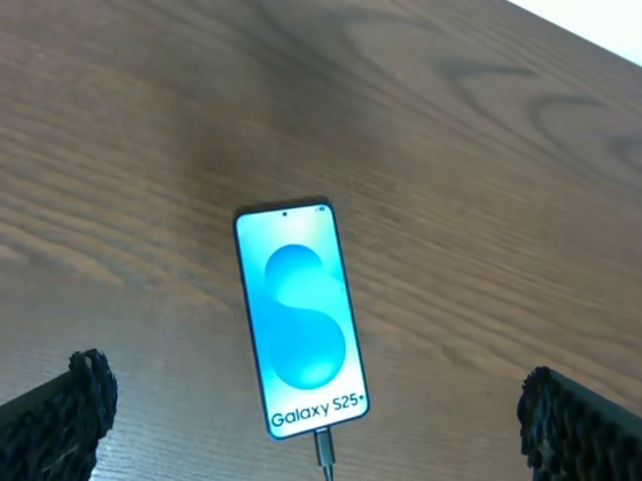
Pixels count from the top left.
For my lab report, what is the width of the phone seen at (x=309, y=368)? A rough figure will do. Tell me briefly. Roughly 74 millimetres.
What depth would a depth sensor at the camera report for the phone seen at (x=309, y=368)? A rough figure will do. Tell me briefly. 304 millimetres, roughly.
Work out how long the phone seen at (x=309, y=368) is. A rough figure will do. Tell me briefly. My estimate is 160 millimetres.
